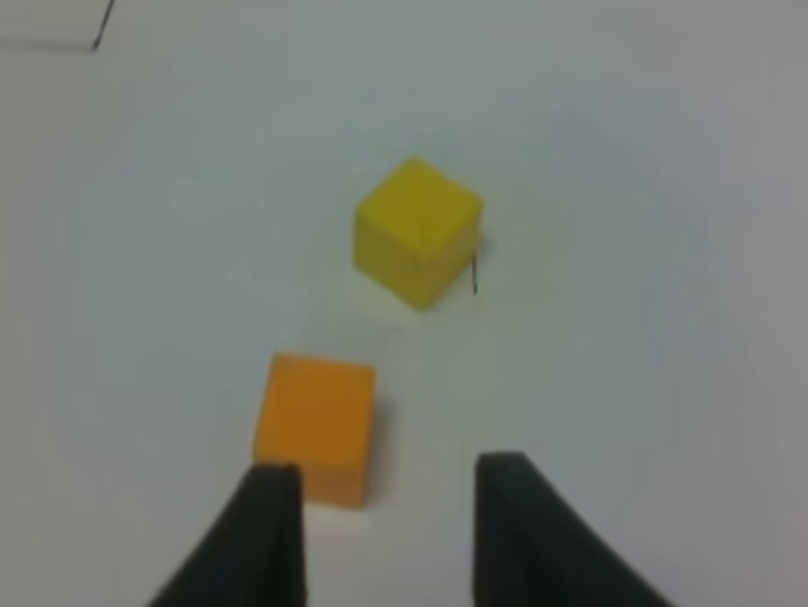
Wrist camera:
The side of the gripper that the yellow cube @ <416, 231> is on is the right.
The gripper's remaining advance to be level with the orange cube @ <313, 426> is 8 inches.
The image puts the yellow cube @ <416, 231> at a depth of 16 inches.
